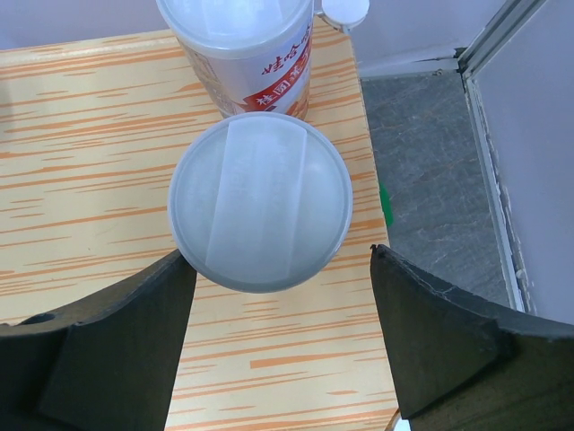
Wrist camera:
**Question:** Can you tell me the distance from the gripper's fingers to the white-lidded cylindrical tin at pixel <246, 47>? Reply in plain English.
**Answer:** It's 85mm.

**Question:** Under 70mm from my fingertips to the white-lidded cylinder at pixel <260, 206>? Return a boolean.
**Answer:** true

